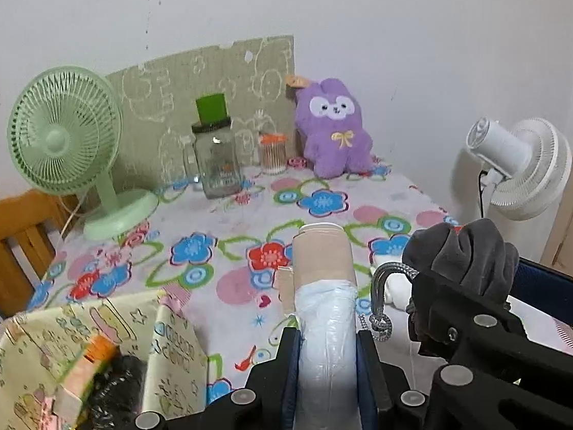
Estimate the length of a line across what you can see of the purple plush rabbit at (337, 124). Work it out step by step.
Physical size ≈ 13.2 cm
Edges: (297, 131), (363, 121)
Apparent size = √((363 - 297)² + (131 - 121)²) = 67 px
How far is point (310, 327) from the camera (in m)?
0.116
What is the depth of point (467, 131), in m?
0.782
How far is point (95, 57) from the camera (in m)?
0.421
